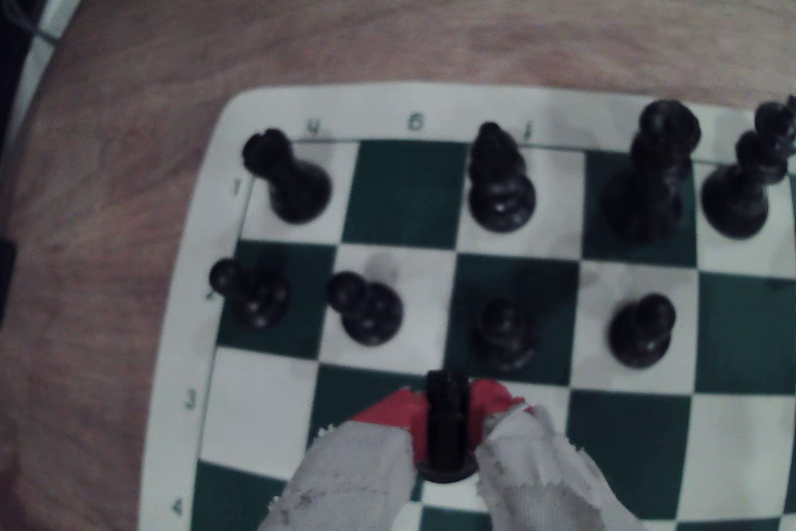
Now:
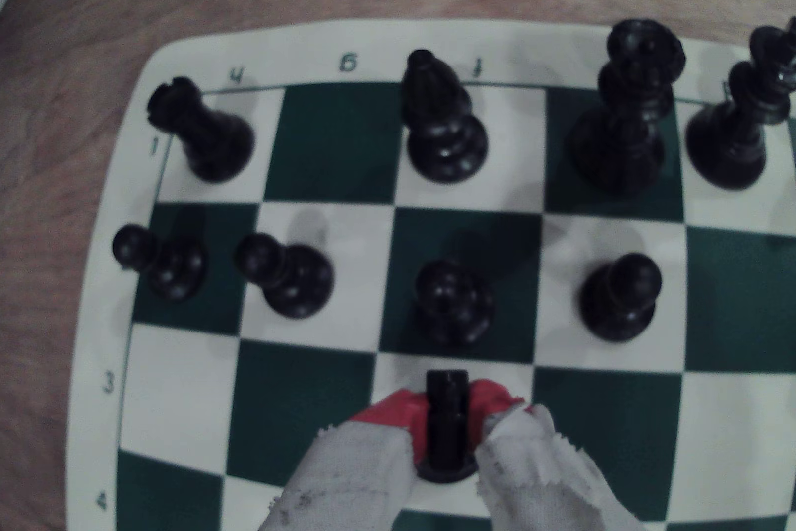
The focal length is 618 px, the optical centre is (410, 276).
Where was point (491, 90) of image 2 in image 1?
[539, 152]
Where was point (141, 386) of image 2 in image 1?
[223, 401]
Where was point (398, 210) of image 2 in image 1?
[459, 255]
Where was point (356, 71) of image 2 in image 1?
[423, 130]
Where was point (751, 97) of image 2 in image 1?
[754, 162]
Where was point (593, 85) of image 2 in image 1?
[625, 150]
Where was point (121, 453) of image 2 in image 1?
[201, 463]
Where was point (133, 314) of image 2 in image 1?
[217, 339]
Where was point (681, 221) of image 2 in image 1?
[694, 266]
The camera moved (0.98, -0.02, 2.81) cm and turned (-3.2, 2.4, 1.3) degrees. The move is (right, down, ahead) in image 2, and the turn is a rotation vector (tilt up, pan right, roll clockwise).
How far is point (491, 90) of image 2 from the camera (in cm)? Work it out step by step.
Match in image 1: (539, 152)
Lens distortion: too large to triangulate
Estimated depth ≈ 15.8 cm
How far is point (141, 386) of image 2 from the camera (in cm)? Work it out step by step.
Match in image 1: (223, 401)
Lens distortion: too large to triangulate
Estimated depth ≈ 15.7 cm
